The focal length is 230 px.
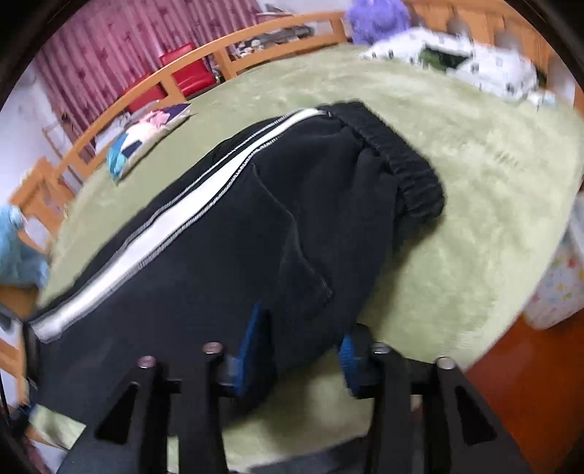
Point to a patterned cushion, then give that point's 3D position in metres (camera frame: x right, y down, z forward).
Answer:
[145, 138], at (-0.473, -0.348, 0.532)

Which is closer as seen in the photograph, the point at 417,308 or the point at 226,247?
the point at 417,308

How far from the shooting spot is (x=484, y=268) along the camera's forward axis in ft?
0.42

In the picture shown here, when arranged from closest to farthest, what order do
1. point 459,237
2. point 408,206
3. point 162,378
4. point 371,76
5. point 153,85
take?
point 162,378, point 408,206, point 459,237, point 371,76, point 153,85

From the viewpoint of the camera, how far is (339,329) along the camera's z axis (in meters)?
0.10

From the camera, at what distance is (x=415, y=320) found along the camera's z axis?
0.13 metres

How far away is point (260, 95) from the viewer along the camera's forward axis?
0.53 m

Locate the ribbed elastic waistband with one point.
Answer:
[401, 156]

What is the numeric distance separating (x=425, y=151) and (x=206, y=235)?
0.25m

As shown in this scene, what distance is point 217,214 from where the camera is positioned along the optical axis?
186mm

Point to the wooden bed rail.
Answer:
(204, 54)

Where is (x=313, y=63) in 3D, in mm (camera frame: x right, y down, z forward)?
(72, -768, 696)

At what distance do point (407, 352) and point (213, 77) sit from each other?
2.01 metres

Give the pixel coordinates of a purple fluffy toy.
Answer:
(379, 16)

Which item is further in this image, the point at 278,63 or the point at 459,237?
the point at 278,63

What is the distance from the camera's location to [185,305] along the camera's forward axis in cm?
16.0

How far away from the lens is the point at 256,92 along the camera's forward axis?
22.39 inches

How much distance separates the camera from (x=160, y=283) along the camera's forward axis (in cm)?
17.6

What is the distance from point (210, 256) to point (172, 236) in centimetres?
6.0

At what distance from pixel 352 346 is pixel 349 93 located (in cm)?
45.8

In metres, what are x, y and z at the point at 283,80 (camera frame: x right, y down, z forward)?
(-0.041, -0.550, 0.584)
